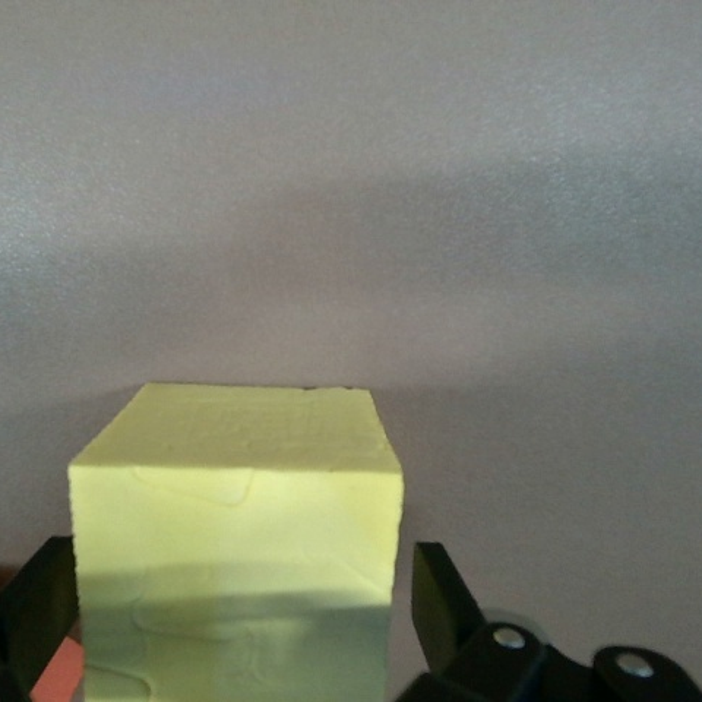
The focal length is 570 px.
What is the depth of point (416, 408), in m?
0.164
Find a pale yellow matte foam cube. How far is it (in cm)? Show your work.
Pixel: (237, 511)
Endpoints: (75, 543), (397, 543)
Apparent size = 397 − 75 = 322 px
Physical size ≈ 6.3 cm
Depth = focal length × physical size ÷ apparent size = 570 × 6.3 ÷ 322 = 11.2 cm
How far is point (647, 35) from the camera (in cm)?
14.0
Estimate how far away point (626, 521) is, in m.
0.170
